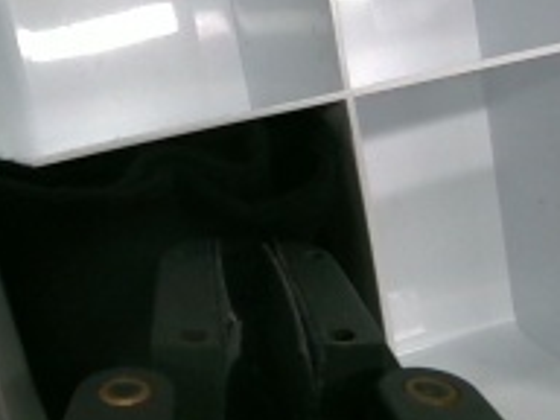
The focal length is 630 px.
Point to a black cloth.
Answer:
[118, 252]

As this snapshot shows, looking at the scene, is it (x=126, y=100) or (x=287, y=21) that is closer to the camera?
(x=287, y=21)

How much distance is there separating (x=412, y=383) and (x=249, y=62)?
0.095 metres

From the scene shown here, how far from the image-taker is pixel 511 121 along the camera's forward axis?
0.547 ft

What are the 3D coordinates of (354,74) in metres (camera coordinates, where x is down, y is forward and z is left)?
(-0.033, 0.164, -0.017)

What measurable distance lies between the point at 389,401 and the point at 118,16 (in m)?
0.109

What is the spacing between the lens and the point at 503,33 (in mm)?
164

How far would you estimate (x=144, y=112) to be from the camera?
14.7 centimetres

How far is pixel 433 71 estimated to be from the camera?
0.557 ft

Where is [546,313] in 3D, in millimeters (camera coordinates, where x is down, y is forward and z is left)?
(27, 170, -66)

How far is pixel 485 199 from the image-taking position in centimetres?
17.7

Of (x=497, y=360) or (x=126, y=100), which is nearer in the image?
(x=126, y=100)

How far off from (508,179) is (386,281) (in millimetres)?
40

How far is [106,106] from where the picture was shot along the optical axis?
14.4 cm

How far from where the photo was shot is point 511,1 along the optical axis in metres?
0.159

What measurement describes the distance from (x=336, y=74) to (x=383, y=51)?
6.9 centimetres

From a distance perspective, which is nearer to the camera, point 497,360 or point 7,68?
point 7,68

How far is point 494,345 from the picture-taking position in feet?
0.577
